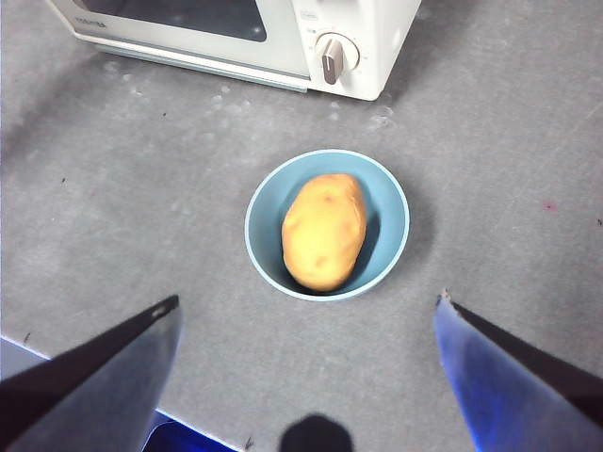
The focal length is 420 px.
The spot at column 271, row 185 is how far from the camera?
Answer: About 336 millimeters from the camera.
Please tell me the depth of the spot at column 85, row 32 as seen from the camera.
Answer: 476 millimeters from the camera.
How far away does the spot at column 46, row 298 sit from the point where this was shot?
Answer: The depth is 385 millimeters.
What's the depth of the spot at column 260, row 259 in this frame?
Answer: I'd estimate 311 millimeters.
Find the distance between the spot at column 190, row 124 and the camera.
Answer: 443 millimeters or so.
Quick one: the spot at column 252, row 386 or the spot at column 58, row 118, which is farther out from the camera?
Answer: I think the spot at column 58, row 118.
